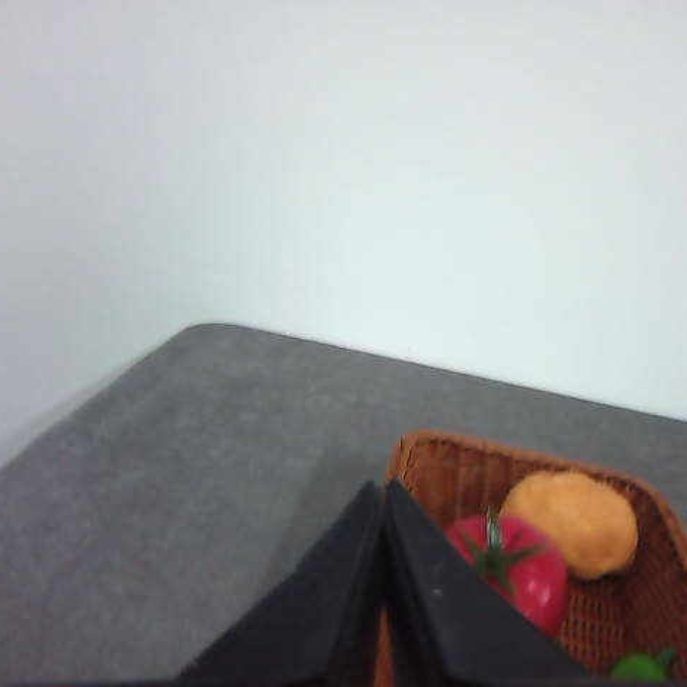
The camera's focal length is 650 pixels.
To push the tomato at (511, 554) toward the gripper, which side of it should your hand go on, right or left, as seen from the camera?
right
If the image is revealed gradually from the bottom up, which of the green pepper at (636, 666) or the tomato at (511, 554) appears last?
the tomato
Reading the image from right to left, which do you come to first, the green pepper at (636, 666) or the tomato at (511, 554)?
the green pepper
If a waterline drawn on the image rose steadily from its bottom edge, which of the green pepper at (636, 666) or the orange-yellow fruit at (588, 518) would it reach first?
the green pepper
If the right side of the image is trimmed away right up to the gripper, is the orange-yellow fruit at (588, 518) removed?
yes
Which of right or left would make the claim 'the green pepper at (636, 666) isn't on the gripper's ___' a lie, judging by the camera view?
right
